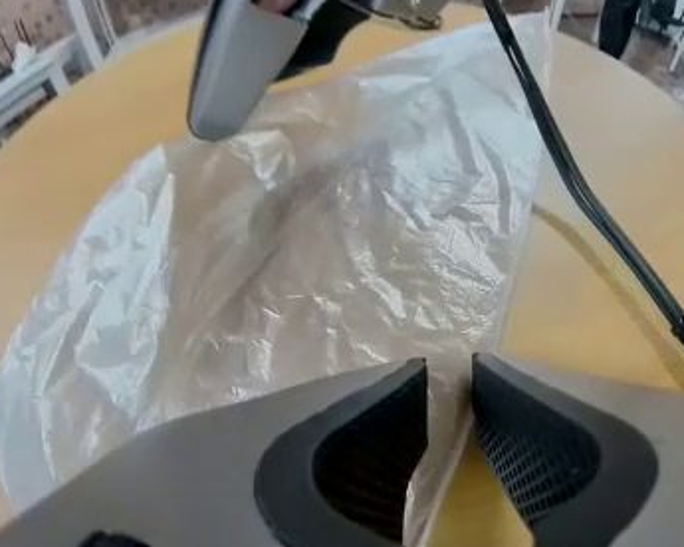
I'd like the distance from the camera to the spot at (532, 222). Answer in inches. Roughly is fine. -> 5 inches
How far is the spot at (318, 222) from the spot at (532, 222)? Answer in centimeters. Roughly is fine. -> 12 centimeters
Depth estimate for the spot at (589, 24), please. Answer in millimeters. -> 1901 millimeters
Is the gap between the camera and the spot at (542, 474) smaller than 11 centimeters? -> Yep
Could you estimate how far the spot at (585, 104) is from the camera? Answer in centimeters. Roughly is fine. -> 18 centimeters
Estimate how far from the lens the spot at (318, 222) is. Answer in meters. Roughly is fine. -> 0.16 meters
